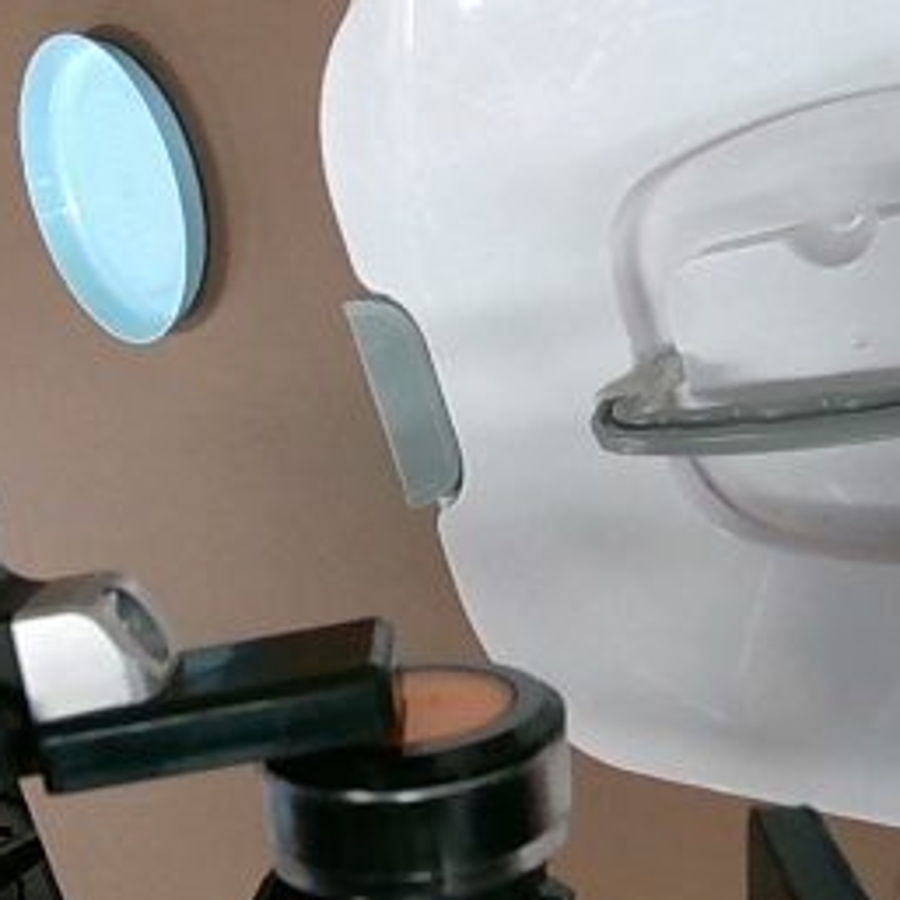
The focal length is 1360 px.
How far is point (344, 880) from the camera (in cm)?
18.7
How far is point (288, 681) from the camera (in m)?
0.188
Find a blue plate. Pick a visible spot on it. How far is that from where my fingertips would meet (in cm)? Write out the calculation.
Where the fingertips would meet: at (349, 835), depth ≈ 16.4 cm
Blue plate: at (117, 194), depth ≈ 80.9 cm
Ahead = object depth − fingertip depth = 80.9 − 16.4 = 64.5 cm
Right of the fingertips ≈ -18.1 cm
Down from the fingertips ≈ -14.8 cm
Distance = √(ahead² + right² + down²) = √(64.5² + (-18.1)² + (-14.8)²) = 68.6 cm
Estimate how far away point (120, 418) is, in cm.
91.9
